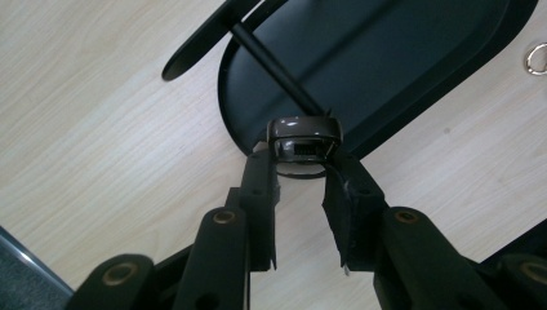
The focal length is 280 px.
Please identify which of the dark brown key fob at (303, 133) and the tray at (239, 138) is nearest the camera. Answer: The dark brown key fob
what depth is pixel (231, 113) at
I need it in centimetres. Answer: 26.3 centimeters
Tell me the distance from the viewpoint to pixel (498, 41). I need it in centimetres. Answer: 25.5 centimeters
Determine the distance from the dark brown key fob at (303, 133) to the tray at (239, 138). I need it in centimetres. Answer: 18.1 centimeters
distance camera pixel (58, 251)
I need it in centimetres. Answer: 28.5 centimeters
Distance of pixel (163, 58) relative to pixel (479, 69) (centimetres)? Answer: 29.6 centimeters
